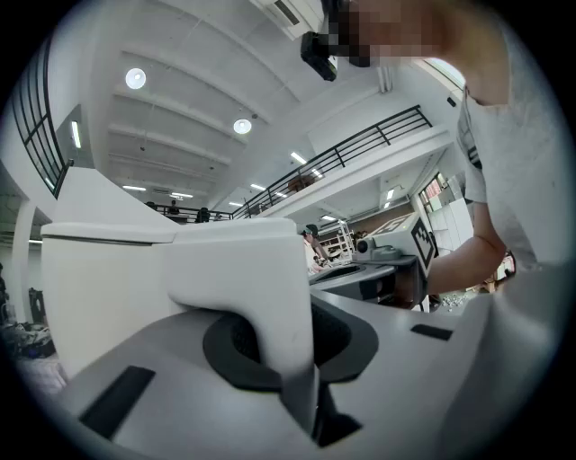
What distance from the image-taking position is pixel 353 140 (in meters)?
2.892

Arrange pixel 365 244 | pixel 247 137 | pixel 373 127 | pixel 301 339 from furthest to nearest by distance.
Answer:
pixel 247 137, pixel 373 127, pixel 365 244, pixel 301 339

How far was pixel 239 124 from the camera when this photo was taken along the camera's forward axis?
2.842 m

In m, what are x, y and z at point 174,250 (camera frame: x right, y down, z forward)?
(-0.069, 0.013, 0.069)

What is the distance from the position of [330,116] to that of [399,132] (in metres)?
1.949

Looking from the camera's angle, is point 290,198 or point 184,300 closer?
point 184,300

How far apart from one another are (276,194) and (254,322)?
14.411 ft

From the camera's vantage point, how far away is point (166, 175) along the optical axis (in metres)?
3.820

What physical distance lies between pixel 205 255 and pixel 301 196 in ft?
11.210

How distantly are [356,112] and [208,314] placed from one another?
15.430ft

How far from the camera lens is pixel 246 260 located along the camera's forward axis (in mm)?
68

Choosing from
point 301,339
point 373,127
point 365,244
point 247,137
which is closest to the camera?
point 301,339

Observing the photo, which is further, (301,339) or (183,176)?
(183,176)

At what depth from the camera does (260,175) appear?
4.942 meters

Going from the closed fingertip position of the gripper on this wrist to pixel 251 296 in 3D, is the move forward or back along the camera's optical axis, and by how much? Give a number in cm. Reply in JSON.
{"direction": "back", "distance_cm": 4.2}

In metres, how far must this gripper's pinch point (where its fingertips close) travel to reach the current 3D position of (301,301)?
0.044

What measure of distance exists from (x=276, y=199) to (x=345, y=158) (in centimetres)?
232.7

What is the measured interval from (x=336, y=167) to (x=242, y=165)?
10.735 feet

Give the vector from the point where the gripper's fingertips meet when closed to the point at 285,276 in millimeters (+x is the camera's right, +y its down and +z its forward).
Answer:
(-9, -29, -42)

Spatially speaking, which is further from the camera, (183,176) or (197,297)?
(183,176)

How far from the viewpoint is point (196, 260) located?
0.068 m

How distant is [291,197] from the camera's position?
3491 mm

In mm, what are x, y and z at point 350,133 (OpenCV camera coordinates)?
(1660, -2517, 2951)

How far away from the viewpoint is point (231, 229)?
0.256ft

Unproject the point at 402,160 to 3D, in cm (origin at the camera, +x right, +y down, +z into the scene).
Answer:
(246.1, -146.5, 219.8)

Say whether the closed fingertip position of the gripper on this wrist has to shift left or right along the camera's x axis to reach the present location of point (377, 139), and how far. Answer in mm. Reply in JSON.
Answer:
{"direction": "right", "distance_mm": 2174}

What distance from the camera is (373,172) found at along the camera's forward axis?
100.66 inches
